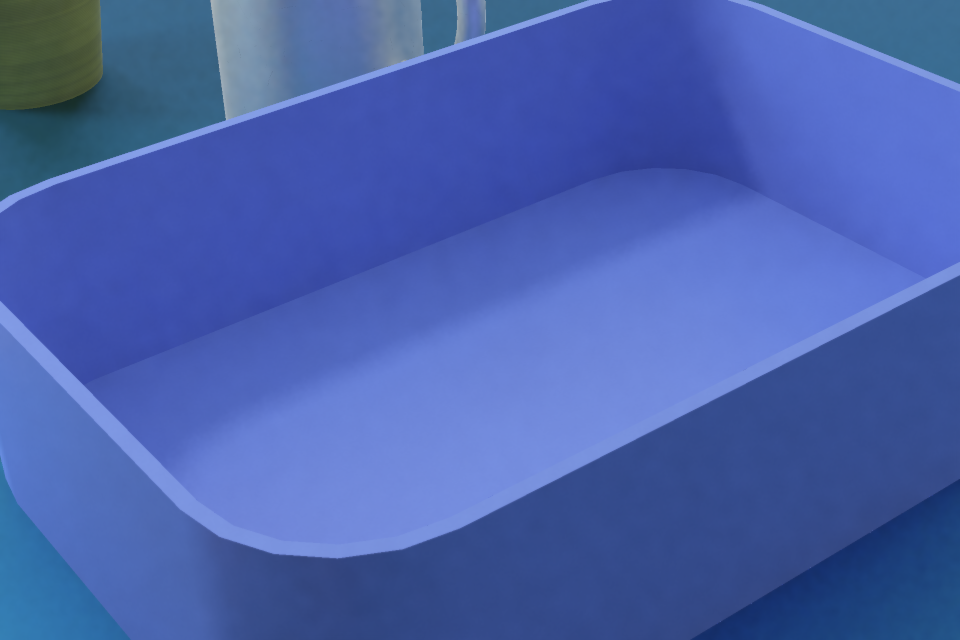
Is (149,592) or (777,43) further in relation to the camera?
(777,43)

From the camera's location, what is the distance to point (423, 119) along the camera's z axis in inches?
20.78

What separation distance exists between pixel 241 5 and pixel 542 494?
0.305 metres

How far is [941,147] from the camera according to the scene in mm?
500

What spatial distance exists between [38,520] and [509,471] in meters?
0.124

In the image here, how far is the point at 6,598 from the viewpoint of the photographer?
41.8 cm

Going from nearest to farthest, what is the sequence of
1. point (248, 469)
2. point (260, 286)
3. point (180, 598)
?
point (180, 598), point (248, 469), point (260, 286)

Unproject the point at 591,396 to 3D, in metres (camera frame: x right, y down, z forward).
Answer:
(0.032, 0.022, 0.477)

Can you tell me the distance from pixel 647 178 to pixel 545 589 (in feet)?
0.848

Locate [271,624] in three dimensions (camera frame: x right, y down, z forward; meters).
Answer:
(-0.042, 0.061, 0.336)

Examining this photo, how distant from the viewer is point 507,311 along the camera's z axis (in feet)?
1.694

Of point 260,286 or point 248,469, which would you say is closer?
point 248,469

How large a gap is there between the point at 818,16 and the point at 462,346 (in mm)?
289

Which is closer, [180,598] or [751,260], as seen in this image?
[180,598]

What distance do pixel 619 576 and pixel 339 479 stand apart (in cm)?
10.6

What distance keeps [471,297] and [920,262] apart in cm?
14.1

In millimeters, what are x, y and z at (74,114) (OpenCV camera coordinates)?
(-158, -80, 653)

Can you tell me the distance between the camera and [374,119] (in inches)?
20.31

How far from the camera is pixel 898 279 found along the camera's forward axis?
0.524 metres

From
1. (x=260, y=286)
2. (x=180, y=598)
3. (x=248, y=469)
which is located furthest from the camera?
(x=260, y=286)

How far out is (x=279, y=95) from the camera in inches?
23.72

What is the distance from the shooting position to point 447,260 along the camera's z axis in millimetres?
544

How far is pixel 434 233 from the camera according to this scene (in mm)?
551
